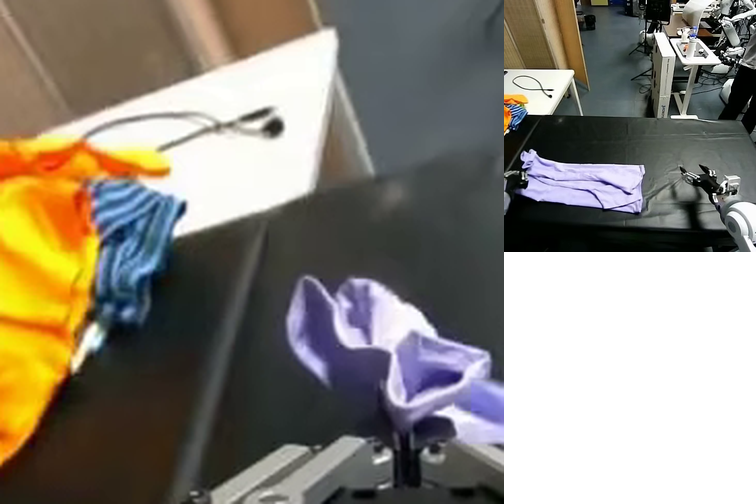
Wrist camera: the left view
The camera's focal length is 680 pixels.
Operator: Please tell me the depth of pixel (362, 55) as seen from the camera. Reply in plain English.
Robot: About 3.58m.
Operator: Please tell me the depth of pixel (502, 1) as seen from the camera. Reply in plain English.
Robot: About 3.22m.
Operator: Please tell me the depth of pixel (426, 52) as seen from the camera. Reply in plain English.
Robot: About 3.18m.
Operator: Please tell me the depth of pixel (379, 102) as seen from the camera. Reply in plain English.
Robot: About 2.95m.
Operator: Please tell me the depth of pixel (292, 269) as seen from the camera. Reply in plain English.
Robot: About 0.56m.
